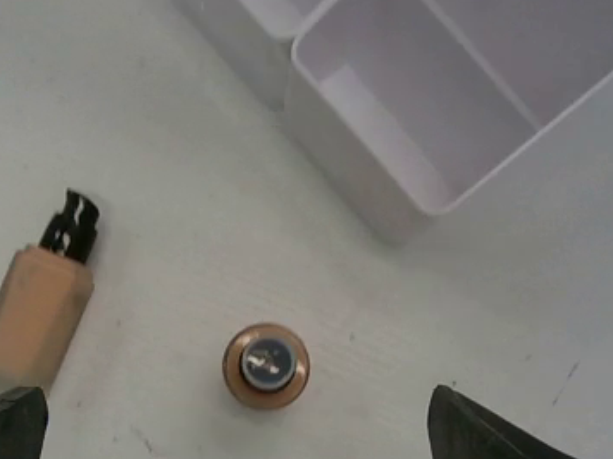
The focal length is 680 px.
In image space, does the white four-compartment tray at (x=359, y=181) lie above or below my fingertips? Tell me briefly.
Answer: The white four-compartment tray at (x=359, y=181) appears above the fingertips in the 2D image.
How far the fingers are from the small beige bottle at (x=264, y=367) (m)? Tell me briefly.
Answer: Around 0.091 meters to the small beige bottle at (x=264, y=367).
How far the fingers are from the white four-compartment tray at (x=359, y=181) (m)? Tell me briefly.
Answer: Around 0.189 meters to the white four-compartment tray at (x=359, y=181).
